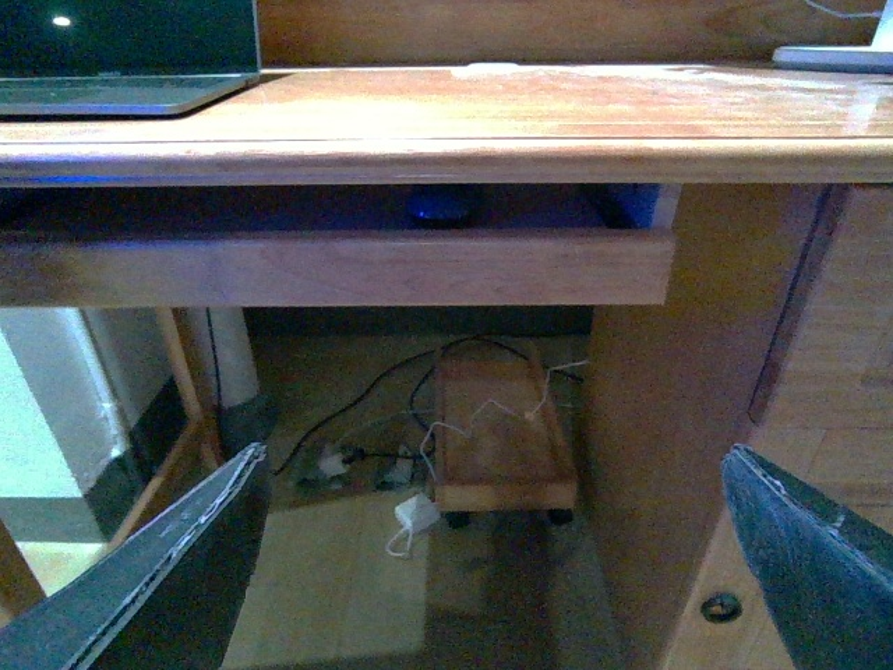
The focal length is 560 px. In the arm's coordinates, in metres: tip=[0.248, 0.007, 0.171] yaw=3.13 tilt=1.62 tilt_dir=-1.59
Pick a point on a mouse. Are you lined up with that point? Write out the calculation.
Mouse: pixel (440, 211)
Spot straight below the gripper: (490, 484)
Offset right in the image ~ -0.013 m
Offset up in the image ~ 0.291 m
Image right, in the arm's axes = (cos(yaw), sin(yaw)) = (cos(3.13), sin(3.13)) = (-1.000, 0.012)
Image up, in the arm's axes = (-sin(yaw), cos(yaw)) = (-0.012, -1.000)
Move = offset right * image right + offset up * image up = -0.013 * (-1.000, 0.012) + 0.291 * (-0.012, -1.000) = (0.010, -0.291) m
Target = tip + move = (0.248, 0.007) + (0.010, -0.291) = (0.258, -0.284) m
Length of the move = sqrt(0.010**2 + (-0.291)**2) = 0.291 m
Lined up (within 0.02 m)? 0.291 >= 0.02, so no
